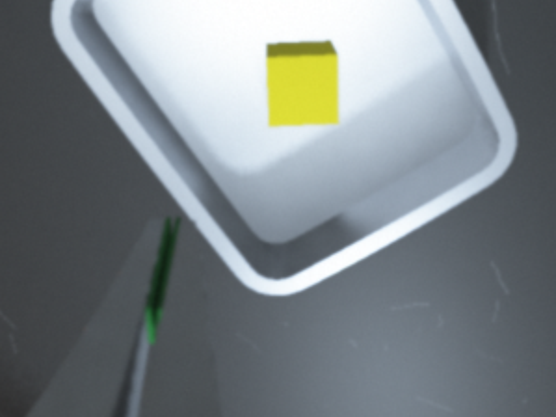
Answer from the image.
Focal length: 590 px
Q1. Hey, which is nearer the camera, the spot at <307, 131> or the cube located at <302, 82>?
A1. The cube located at <302, 82>.

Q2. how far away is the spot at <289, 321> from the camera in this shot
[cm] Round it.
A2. 33 centimeters.

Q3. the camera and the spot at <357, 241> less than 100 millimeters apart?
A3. No.

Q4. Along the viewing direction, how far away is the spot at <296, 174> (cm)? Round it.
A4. 28 centimeters.

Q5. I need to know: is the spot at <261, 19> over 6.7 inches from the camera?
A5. Yes.

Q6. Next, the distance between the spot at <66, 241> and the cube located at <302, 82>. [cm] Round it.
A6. 16 centimeters.

